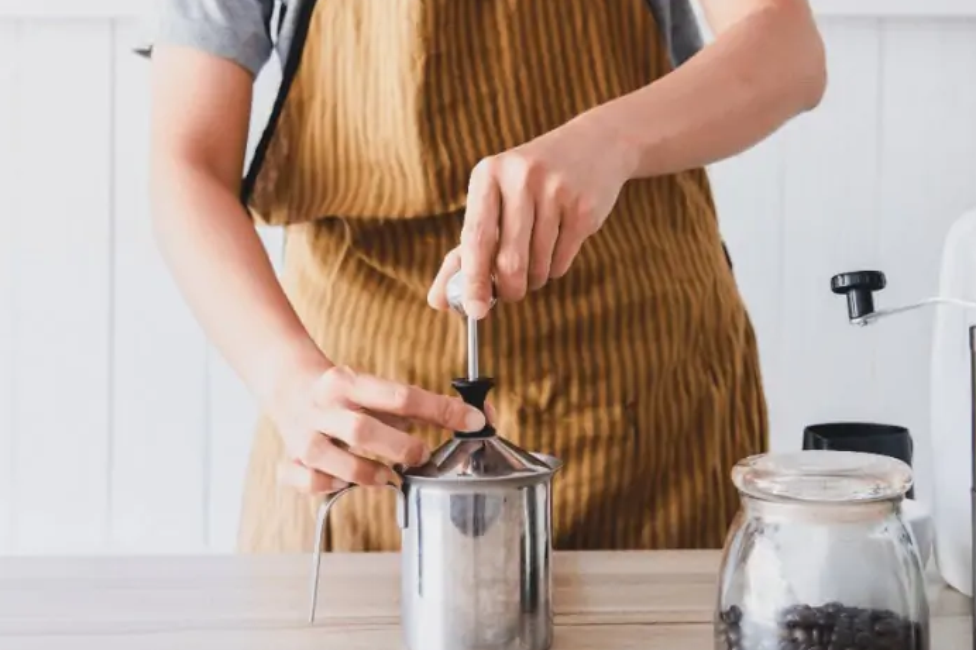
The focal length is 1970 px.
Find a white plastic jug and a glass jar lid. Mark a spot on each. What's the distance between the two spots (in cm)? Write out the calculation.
White plastic jug: at (952, 323), depth ≈ 113.4 cm
Glass jar lid: at (822, 477), depth ≈ 98.5 cm
Gap in the image plane ≈ 12.4 cm
Depth gap = 113.4 - 98.5 = 14.9 cm
Total distance = √(gap in the image plane² + depth gap²) = √(12.4² + 14.9²) = 19.4 cm
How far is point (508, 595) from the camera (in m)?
1.011
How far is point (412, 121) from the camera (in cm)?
131.0
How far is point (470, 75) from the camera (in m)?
1.325
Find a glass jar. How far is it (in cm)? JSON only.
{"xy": [821, 575], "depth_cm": 97.1}
